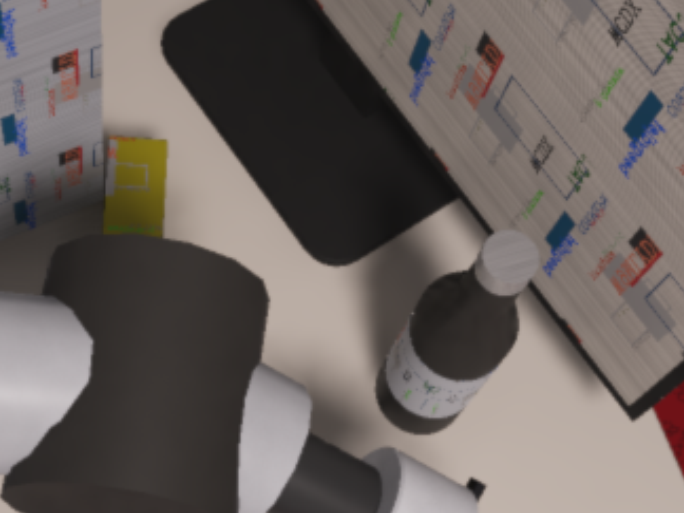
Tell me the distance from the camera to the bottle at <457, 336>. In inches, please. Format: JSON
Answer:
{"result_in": 31.4}
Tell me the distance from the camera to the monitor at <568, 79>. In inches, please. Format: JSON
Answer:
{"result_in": 29.7}
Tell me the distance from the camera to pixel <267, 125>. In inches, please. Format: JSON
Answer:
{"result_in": 39.4}
